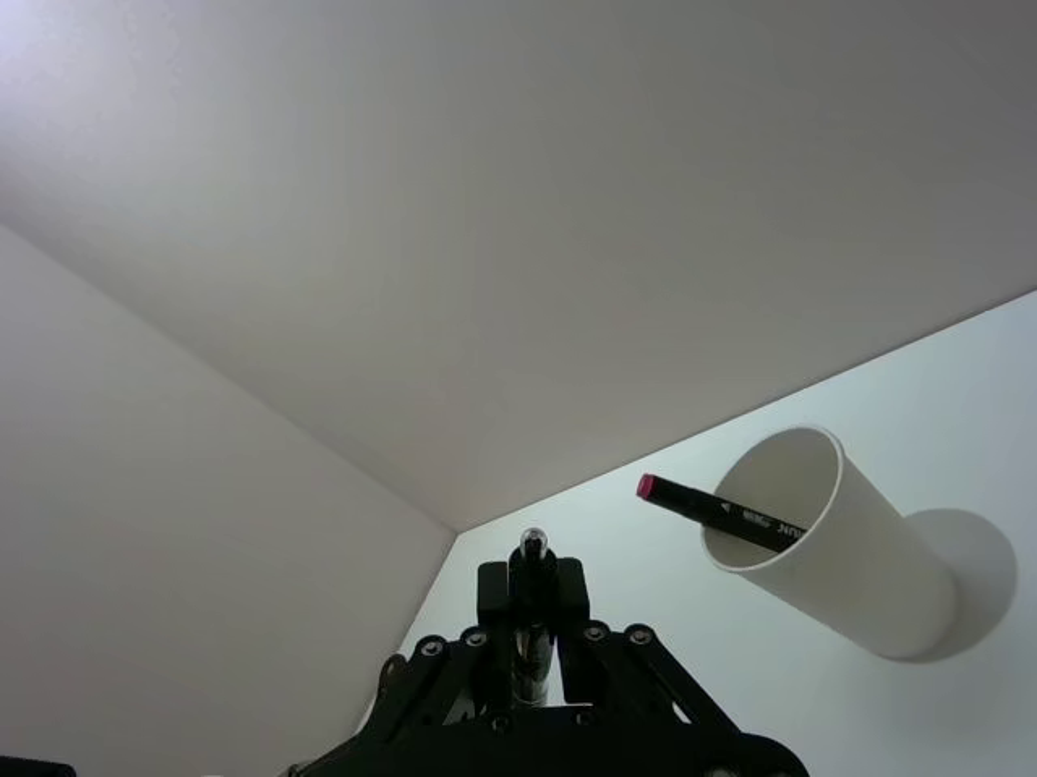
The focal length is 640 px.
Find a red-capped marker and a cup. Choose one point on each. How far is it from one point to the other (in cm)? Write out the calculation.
Red-capped marker: at (716, 507), depth ≈ 32.8 cm
Cup: at (833, 543), depth ≈ 28.4 cm
Difference in the image plane ≈ 3.9 cm
Depth difference = 32.8 - 28.4 = 4.4 cm
Distance = √(difference in the image plane² + depth difference²) = √(3.9² + 4.4²) = 5.9 cm
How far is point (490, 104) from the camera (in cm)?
47.0
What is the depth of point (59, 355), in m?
0.858
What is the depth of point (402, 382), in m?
0.793
